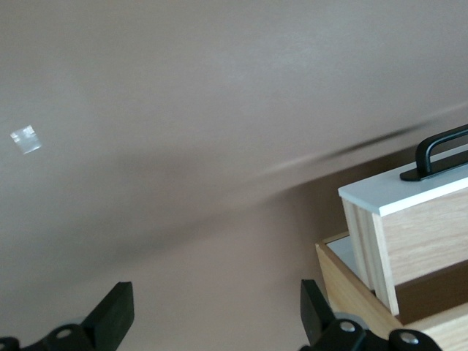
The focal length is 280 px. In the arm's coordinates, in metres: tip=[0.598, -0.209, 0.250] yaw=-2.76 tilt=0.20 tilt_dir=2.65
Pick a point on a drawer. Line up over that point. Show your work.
Drawer: pixel (409, 219)
Where the gripper would land: (205, 180)
Gap right in the picture ≈ 0.251 m
Gap up in the picture ≈ -0.040 m
Picture right, in the arm's axes = (cos(yaw), sin(yaw)) = (cos(-2.76), sin(-2.76)) = (-0.928, -0.372)
Picture up, in the arm's axes = (-sin(yaw), cos(yaw)) = (0.372, -0.928)
Move = gap right × picture right + gap up × picture up = 0.251 × (-0.928, -0.372) + (-0.040) × (0.372, -0.928) = (-0.248, -0.056) m
Target = tip + move = (0.598, -0.209) + (-0.248, -0.056) = (0.350, -0.265) m
Distance to move = √((-0.248)² + (-0.056)²) = 0.254 m
Lined up to begin with (within 0.02 m)? 0.254 ≥ 0.02, so no
